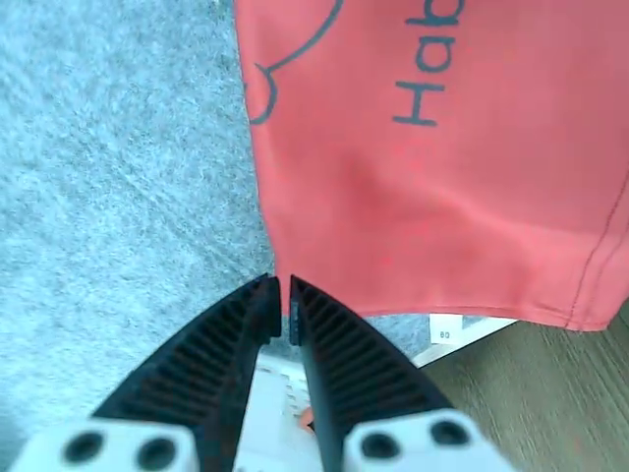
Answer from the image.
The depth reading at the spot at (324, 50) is 16.2 cm.
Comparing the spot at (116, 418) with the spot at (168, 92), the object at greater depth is the spot at (168, 92).
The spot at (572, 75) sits 15.9 cm from the camera.
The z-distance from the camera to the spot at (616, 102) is 16.1 cm.
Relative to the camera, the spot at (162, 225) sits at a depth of 21.8 cm.
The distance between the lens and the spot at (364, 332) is 10.8 cm.
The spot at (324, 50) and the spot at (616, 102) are 10.7 cm apart.
